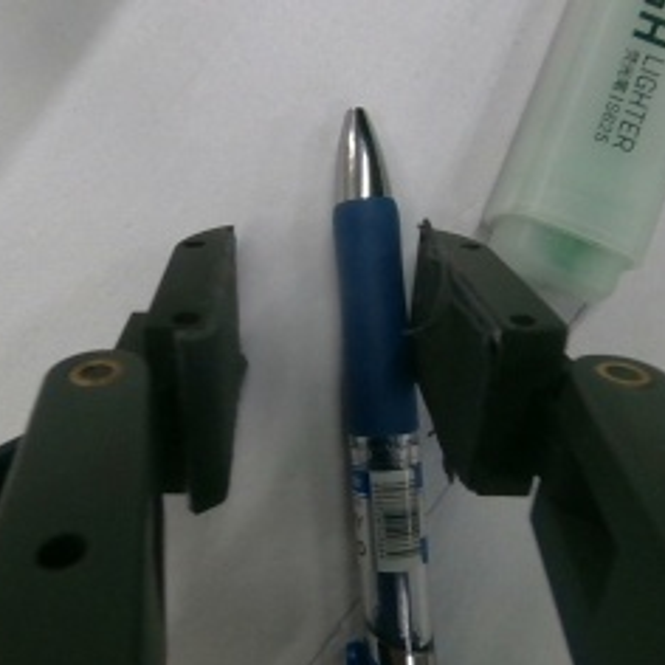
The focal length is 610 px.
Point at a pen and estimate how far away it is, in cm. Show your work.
Position in the image: (378, 359)
Edges: (345, 395), (413, 390)
Apparent span = sqrt((413 - 345)^2 + (395 - 390)^2) = 68 px
Physical span: about 1.1 cm
Depth = focal length * physical span / apparent span = 610 * 1.1 / 68 = 9.9 cm
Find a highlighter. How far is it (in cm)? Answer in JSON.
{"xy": [573, 209], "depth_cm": 9.3}
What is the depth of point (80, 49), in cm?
10.8
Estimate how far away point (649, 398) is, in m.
0.066
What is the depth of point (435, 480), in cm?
10.7
